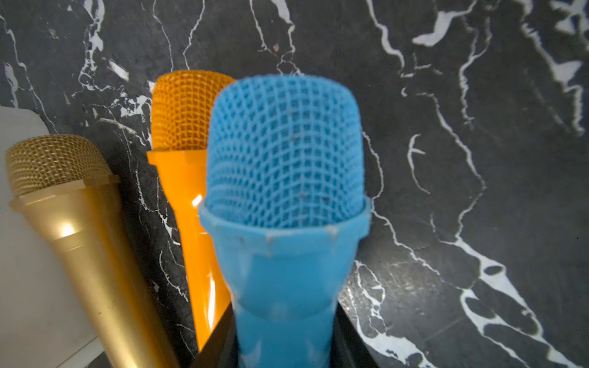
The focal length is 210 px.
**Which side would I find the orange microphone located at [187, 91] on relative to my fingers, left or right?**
Left.

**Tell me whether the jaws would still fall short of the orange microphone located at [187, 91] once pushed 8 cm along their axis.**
Nope.

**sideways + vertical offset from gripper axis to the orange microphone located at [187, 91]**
4.8 cm left / 8.2 cm up.

